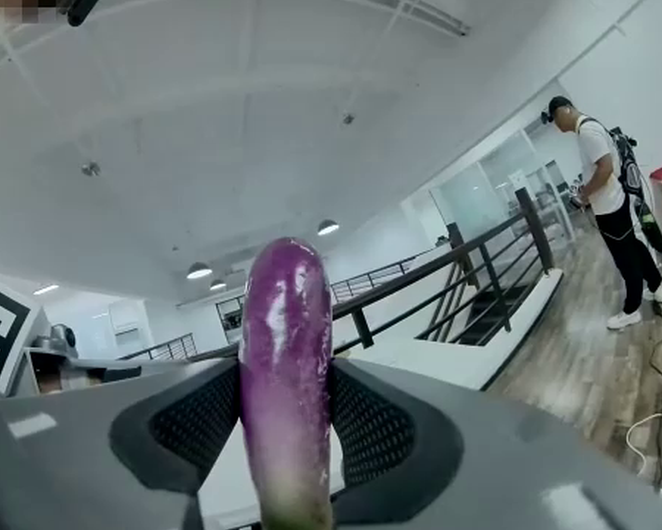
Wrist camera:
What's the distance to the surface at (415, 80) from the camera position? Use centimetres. 311 cm
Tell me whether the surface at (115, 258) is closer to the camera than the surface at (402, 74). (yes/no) No
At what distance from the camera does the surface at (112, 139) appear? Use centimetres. 167 cm
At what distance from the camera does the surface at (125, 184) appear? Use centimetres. 240 cm
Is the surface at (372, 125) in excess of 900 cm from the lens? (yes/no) No
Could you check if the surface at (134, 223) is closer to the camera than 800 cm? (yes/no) Yes
